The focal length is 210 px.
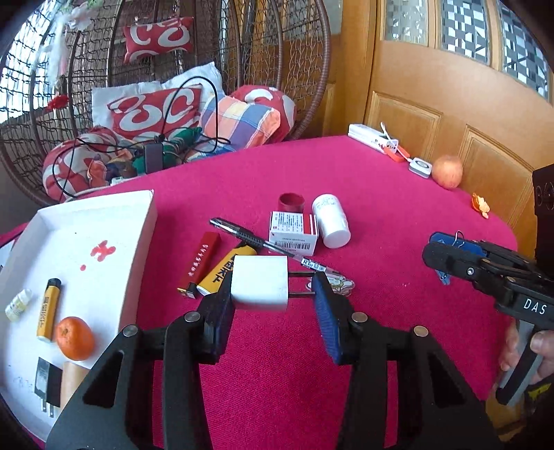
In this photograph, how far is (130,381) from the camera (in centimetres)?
4.2

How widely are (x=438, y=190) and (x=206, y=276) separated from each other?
0.484 metres

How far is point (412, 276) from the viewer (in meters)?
0.206

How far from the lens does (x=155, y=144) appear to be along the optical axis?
0.358 m

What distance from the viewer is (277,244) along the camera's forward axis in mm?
218

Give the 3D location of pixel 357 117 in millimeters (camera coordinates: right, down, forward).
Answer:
(274, -358, 598)

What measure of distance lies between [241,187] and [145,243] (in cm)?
17.4

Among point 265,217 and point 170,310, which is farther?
point 265,217

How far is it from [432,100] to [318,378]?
655 millimetres

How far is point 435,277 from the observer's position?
0.664ft

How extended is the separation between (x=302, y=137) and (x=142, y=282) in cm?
50.9

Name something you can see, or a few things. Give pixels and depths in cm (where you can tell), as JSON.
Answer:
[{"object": "power strip", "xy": [371, 137], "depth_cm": 51.8}, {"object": "pen", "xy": [267, 246], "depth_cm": 21.3}, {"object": "yellow lighter", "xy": [48, 308]}, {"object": "apple", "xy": [447, 171], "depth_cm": 35.0}, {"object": "small bottle", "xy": [17, 305]}, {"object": "wooden door", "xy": [450, 87]}]

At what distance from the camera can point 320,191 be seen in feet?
1.084

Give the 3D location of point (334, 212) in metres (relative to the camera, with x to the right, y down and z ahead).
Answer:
(0.068, -0.016, 0.232)

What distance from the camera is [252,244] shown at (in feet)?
0.705

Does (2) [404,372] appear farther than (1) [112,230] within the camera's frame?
No

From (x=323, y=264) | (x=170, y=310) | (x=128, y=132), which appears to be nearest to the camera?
(x=170, y=310)

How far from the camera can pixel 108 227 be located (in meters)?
0.235
